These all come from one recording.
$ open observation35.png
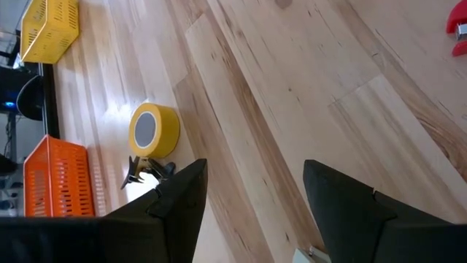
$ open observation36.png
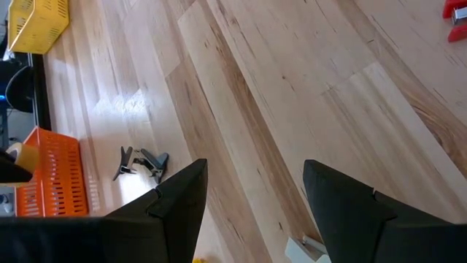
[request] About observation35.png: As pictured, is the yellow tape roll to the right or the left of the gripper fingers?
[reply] left
